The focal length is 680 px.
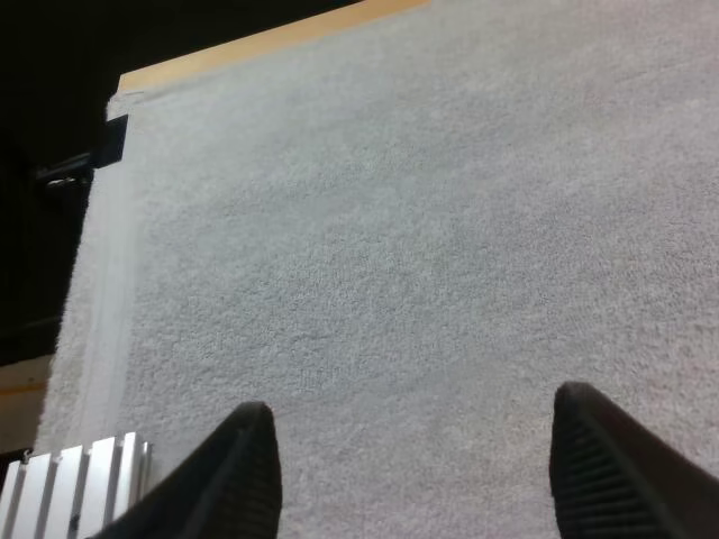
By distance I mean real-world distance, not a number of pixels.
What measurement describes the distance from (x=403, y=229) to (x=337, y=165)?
0.329 feet

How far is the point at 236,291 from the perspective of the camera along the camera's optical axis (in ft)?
1.452

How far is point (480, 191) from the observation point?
1.457ft

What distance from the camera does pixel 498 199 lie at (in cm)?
43.4

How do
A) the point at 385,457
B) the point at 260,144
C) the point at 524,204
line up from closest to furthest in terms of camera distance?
1. the point at 385,457
2. the point at 524,204
3. the point at 260,144

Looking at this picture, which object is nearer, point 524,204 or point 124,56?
point 524,204

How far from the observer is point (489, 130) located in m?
0.486

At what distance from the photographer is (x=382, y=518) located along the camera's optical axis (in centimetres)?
31.3

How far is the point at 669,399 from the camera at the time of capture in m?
0.308

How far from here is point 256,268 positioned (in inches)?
17.96

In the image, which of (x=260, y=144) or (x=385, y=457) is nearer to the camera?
(x=385, y=457)

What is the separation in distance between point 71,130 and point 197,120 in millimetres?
261

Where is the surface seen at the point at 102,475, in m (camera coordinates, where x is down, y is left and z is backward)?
(0.101, 0.141, -0.360)

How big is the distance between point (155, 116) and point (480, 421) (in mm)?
475

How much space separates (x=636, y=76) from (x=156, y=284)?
0.363m

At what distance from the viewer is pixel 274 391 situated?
1.238 feet

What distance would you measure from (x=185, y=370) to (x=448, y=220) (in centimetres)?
18.5

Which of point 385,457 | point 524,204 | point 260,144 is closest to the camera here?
point 385,457

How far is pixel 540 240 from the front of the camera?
398mm

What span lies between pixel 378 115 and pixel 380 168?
7.0 cm

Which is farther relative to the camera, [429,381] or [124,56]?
[124,56]

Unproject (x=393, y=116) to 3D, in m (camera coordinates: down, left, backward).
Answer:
(-0.129, -0.015, -0.536)

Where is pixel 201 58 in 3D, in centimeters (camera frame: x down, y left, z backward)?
(-22.8, 17.6, -70.4)
